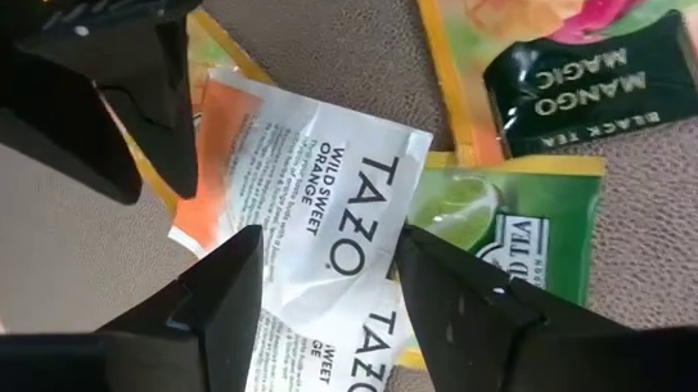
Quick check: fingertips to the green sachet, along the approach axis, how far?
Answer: 0.7 cm
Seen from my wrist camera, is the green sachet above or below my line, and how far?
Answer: 0.8 cm up
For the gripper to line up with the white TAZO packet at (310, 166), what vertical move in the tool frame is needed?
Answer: 1.8 cm up
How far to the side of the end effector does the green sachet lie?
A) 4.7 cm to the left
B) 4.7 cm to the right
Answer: B
